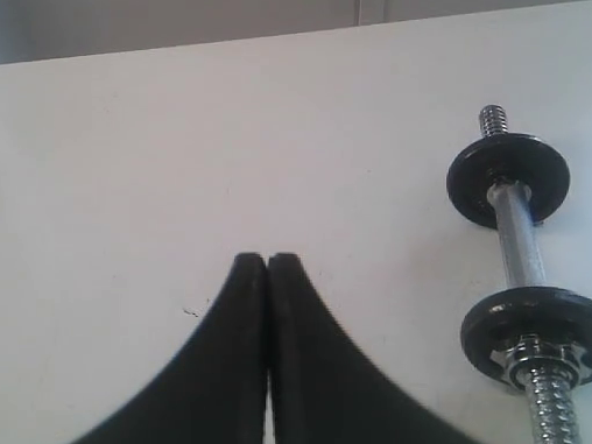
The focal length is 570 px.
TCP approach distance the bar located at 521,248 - 9.5 in
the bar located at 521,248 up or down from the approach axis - down
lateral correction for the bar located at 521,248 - right
